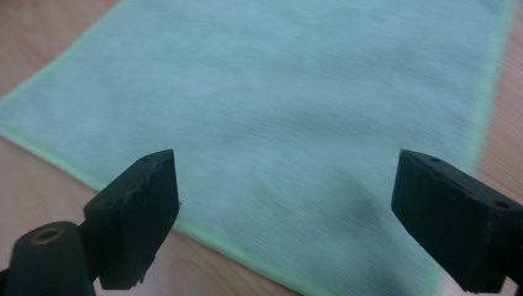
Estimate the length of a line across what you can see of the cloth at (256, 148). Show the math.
Actual span ~ 25.2 cm
Edges: (25, 148), (479, 148)
Span in the image = 479 - 25 = 454 px
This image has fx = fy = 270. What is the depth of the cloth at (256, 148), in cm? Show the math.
Distance from the camera = focal length * actual span / span in the image = 270 * 25.2 / 454 = 15.0 cm
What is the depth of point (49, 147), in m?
0.16
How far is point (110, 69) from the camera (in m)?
0.18
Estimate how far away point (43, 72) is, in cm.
18.9
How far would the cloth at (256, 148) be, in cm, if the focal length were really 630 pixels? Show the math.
Distance from the camera = focal length * actual span / span in the image = 630 * 25.2 / 454 = 35.0 cm
